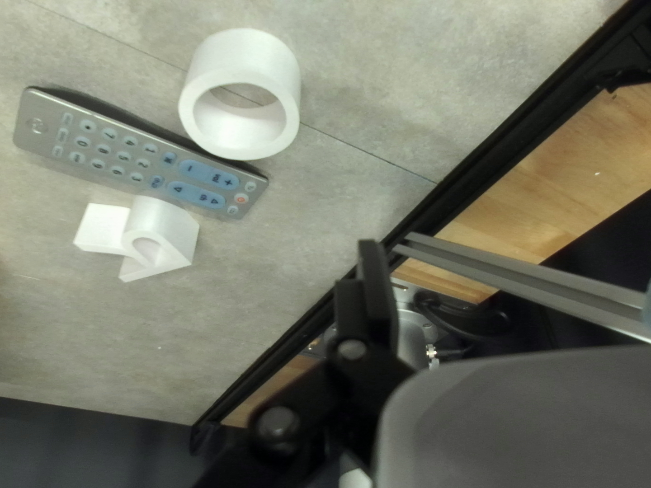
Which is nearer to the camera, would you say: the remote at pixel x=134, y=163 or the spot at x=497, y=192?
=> the remote at pixel x=134, y=163
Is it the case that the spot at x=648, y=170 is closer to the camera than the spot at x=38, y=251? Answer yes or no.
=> yes
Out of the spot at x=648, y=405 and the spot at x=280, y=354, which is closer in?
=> the spot at x=648, y=405
